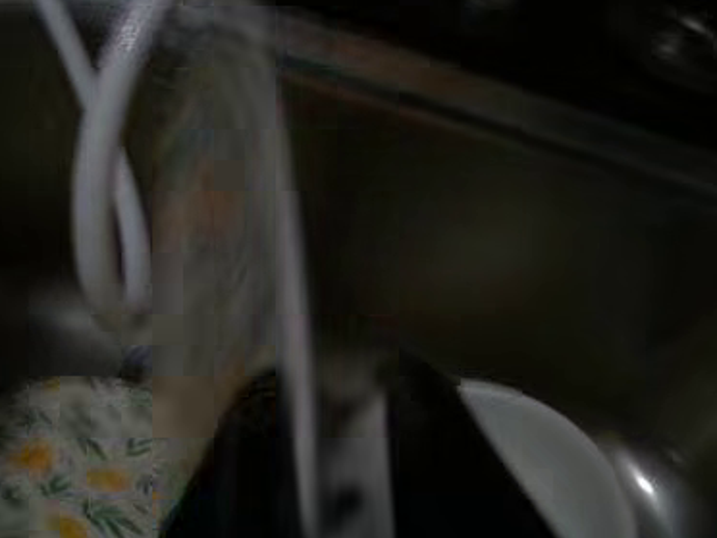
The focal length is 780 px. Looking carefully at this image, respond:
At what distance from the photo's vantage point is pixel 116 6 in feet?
1.097

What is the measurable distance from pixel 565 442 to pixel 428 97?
192mm

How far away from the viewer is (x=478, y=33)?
0.385m

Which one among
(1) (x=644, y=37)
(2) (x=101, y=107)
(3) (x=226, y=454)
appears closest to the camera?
(3) (x=226, y=454)

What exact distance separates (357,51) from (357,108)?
0.026m

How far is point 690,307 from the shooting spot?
0.419m

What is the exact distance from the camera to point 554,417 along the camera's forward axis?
42.2cm

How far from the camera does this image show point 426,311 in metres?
0.440

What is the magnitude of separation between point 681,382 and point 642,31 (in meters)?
0.186

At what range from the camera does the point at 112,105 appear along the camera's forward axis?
20.4 centimetres

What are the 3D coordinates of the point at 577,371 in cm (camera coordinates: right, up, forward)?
(12.2, -5.8, 45.5)

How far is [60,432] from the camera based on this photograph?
36.9 cm

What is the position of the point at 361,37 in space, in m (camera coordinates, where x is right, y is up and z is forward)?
(0.001, 0.107, 0.363)

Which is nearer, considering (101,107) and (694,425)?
(101,107)

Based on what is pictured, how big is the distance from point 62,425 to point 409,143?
0.218m

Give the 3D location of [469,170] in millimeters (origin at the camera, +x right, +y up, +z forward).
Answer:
(53, 48, 386)

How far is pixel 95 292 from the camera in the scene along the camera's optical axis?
237 mm

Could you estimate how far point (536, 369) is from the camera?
460 mm

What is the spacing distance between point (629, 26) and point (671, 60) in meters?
0.028

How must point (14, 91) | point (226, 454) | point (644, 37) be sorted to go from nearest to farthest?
point (226, 454), point (14, 91), point (644, 37)

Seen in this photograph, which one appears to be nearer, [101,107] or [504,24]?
[101,107]

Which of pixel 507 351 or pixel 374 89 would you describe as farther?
pixel 507 351

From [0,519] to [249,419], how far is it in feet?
0.965
